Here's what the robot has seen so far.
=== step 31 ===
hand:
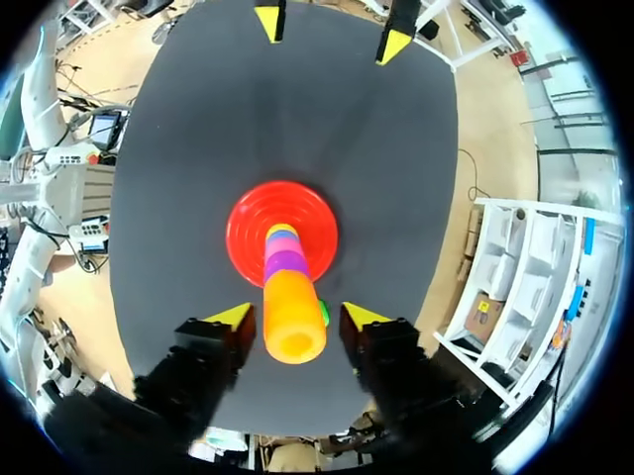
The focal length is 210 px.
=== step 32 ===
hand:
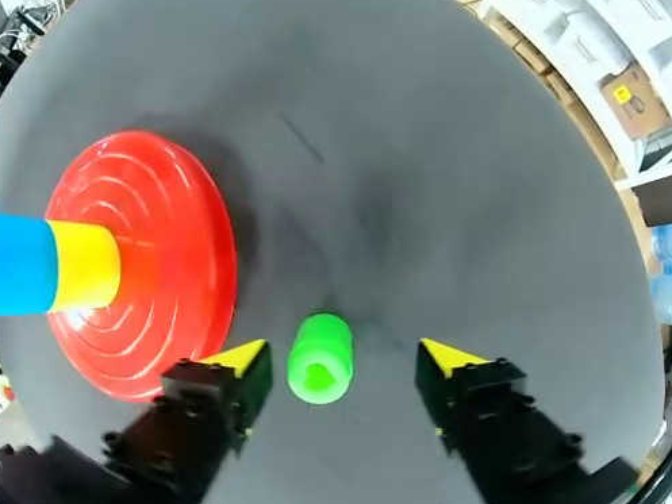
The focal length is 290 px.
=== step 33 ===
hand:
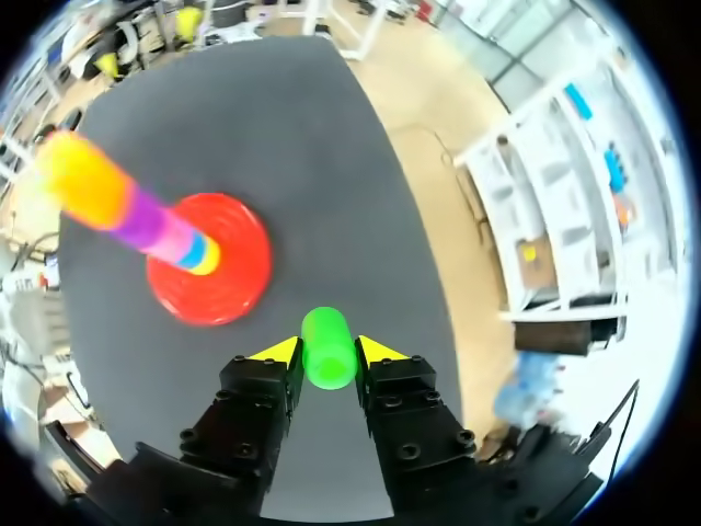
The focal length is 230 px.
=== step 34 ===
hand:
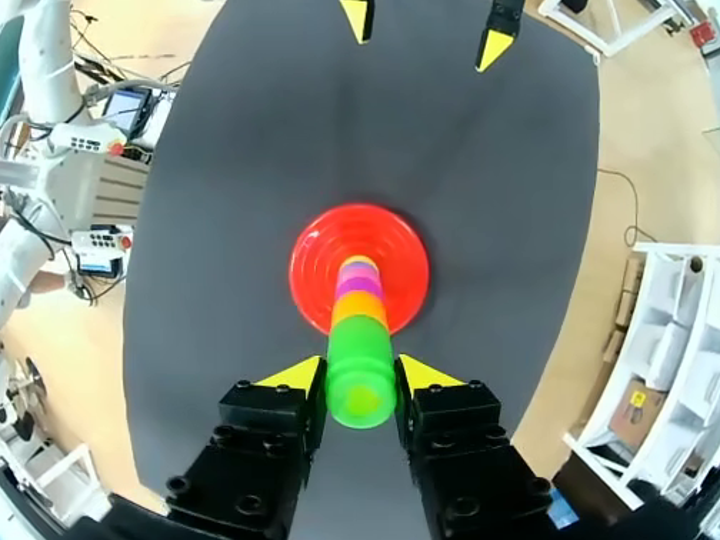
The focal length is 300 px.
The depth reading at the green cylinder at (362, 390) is 3.1 inches.
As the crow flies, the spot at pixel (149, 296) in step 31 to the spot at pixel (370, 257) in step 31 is 17.0 inches.
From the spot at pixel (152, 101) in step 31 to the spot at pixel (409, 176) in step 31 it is 19.9 inches.
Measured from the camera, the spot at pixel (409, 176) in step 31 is 13.4 inches away.
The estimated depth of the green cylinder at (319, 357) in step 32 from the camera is 3.7 inches.
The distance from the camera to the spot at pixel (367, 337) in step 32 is 5.8 inches.
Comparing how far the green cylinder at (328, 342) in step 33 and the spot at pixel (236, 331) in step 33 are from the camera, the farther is the spot at pixel (236, 331) in step 33.
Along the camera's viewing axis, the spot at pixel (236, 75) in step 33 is 12.7 inches out.
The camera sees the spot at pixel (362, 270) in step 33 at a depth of 12.8 inches.
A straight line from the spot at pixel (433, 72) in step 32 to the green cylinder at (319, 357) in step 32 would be 7.0 inches long.
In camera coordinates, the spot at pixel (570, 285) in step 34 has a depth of 15.2 inches.
